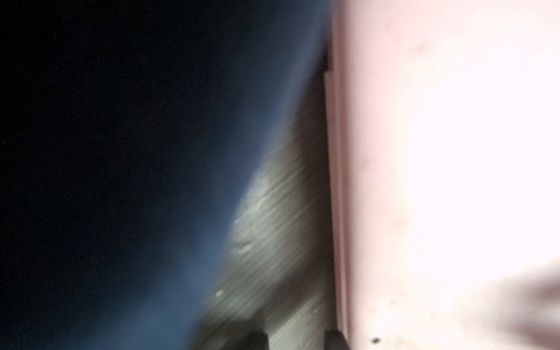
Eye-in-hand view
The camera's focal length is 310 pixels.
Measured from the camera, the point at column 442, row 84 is 6.1 centimeters away.
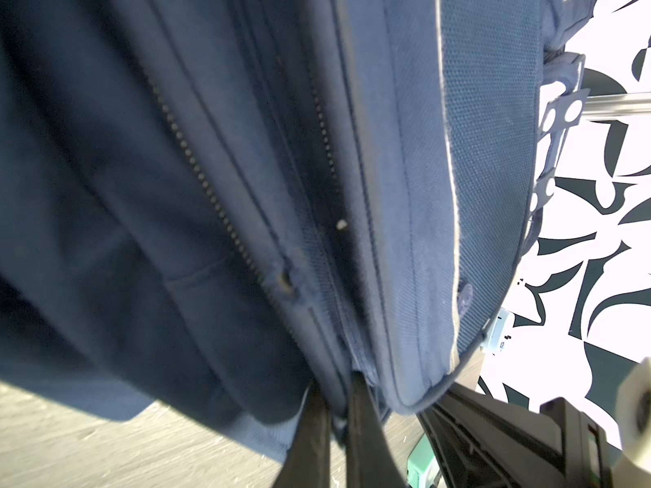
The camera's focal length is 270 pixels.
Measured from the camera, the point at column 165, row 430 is 15.8 centimeters away.
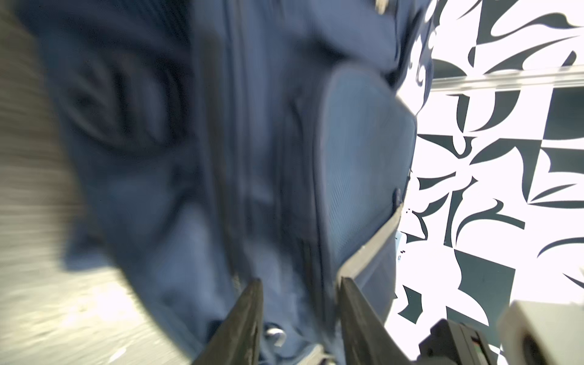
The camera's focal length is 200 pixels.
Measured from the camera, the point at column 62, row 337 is 11.2 centimeters away.
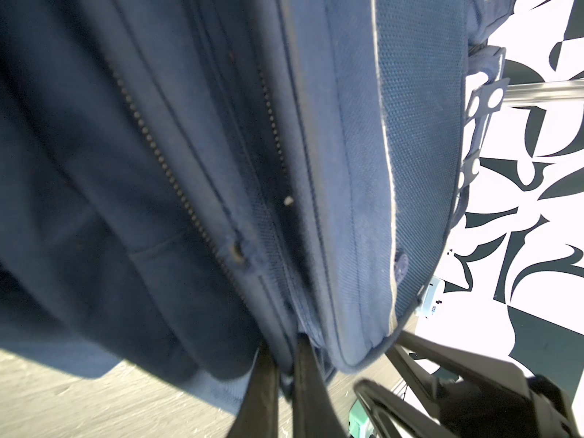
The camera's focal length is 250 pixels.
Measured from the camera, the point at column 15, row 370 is 11.0 centimeters away.
